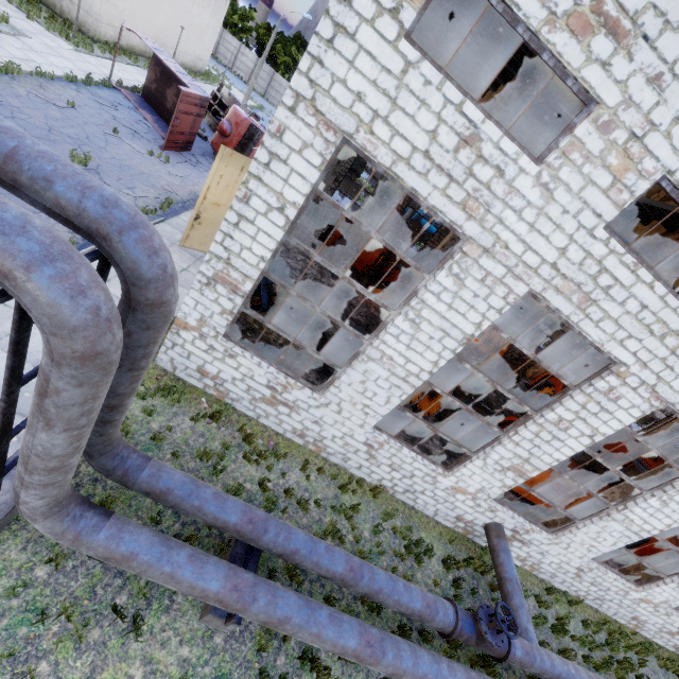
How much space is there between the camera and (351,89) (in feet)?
17.4

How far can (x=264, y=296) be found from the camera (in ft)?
37.9

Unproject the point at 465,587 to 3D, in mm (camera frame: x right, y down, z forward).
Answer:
(3613, 7120, 9758)

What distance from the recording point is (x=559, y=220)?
5.93m

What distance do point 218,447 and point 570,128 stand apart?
9277mm

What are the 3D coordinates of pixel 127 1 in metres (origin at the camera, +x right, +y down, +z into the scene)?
(-14.48, -23.11, 23.22)

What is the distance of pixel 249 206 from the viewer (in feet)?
21.0

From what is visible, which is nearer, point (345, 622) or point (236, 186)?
point (345, 622)

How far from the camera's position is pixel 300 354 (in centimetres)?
1197

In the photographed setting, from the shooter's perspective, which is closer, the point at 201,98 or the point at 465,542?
the point at 465,542

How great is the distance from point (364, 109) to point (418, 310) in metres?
3.73

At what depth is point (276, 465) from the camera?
28.9ft

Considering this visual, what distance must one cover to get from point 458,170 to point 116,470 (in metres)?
7.54

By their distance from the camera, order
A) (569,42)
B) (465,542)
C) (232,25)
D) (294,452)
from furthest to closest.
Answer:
(232,25) > (465,542) > (294,452) > (569,42)

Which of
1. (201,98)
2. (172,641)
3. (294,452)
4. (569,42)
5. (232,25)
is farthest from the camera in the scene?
(232,25)

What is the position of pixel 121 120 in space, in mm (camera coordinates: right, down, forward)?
(-11018, -11071, 17156)

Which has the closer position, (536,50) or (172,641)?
(536,50)

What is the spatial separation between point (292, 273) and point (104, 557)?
12892mm

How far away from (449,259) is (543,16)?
3540mm

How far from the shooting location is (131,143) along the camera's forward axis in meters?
16.0

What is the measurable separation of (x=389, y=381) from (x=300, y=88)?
6.02 meters

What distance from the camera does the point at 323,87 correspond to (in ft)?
17.5

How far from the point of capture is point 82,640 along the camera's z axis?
480 centimetres
